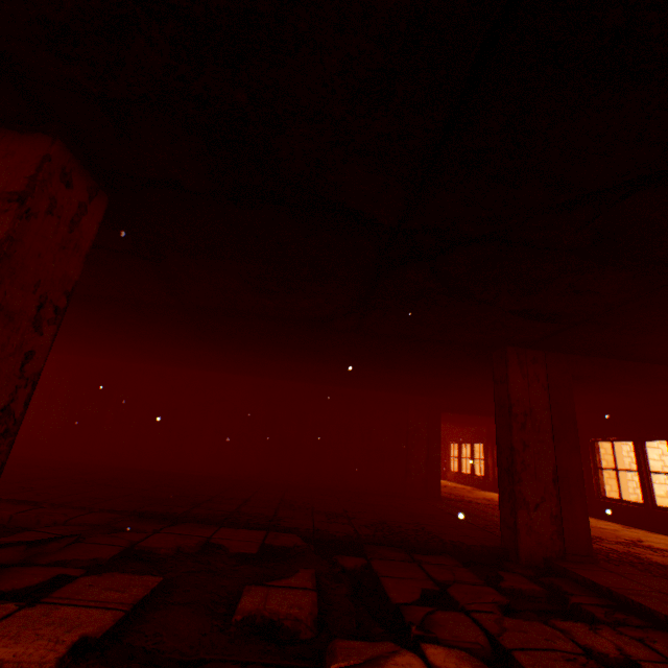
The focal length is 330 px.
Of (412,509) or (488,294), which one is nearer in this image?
(488,294)

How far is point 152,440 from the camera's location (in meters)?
8.74

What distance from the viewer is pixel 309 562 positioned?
3350 millimetres

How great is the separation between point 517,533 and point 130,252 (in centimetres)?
557

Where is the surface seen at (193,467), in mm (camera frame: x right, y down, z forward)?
(-3622, 3433, 8617)

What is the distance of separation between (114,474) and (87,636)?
6.26 m

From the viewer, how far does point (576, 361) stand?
193 inches

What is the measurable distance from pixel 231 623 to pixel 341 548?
2.41 m

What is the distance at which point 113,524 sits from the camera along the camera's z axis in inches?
141

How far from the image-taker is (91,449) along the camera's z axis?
8570 millimetres

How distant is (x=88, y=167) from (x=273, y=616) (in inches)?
129

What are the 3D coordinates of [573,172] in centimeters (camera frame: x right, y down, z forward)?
(130, -88, 181)

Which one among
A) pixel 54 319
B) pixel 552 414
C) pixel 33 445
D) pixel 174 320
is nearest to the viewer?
pixel 54 319

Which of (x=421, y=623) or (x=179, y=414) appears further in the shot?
(x=179, y=414)

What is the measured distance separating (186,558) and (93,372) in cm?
820

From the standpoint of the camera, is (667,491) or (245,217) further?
(667,491)

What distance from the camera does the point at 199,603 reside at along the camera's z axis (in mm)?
2234

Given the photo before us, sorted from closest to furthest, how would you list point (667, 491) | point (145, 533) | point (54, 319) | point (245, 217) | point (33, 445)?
point (54, 319)
point (245, 217)
point (145, 533)
point (33, 445)
point (667, 491)

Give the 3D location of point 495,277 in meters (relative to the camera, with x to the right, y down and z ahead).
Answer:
(1.51, -0.53, 3.13)

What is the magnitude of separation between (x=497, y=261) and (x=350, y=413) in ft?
23.3

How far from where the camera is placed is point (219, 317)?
507 centimetres

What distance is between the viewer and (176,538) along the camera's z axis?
11.0 feet

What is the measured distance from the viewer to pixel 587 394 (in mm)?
7223
